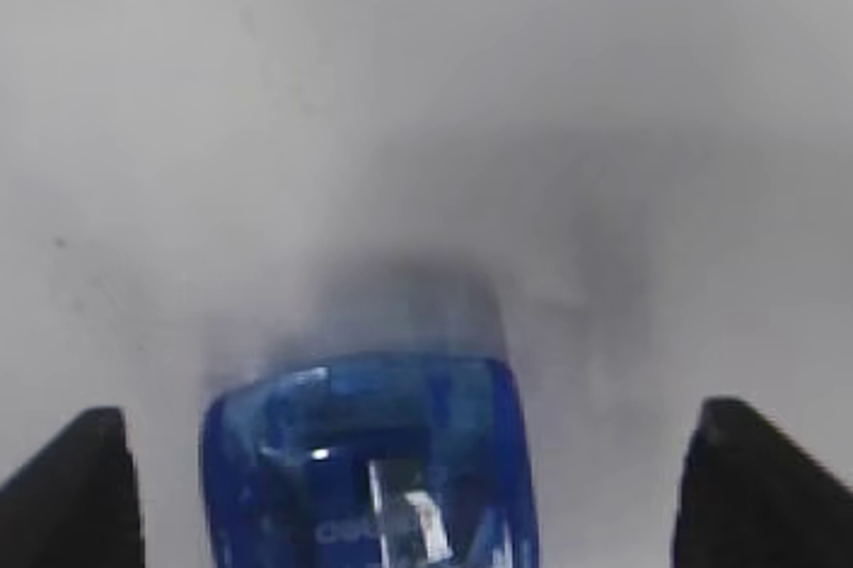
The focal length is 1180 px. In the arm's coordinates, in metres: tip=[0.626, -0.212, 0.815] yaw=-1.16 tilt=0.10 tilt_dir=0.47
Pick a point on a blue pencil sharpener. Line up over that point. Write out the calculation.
Blue pencil sharpener: at (373, 518)
Spot straight below the gripper: (400, 395)
Error right in the image ≈ -0.003 m
Error up in the image ≈ -0.012 m
Image right, in the arm's axes = (cos(yaw), sin(yaw)) = (cos(-1.16), sin(-1.16)) = (0.399, -0.917)
Image up, in the arm's axes = (-sin(yaw), cos(yaw)) = (0.917, 0.399)
Move = error right × image right + error up × image up = -0.003 × (0.399, -0.917) + (-0.012) × (0.917, 0.399) = (-0.012, -0.002) m
Target = tip + move = (0.626, -0.212) + (-0.012, -0.002) = (0.614, -0.214) m
Length of the move = √((-0.012)² + (-0.002)²) = 0.012 m
Lined up to begin with (within 0.02 m)? 0.012 < 0.02, so yes
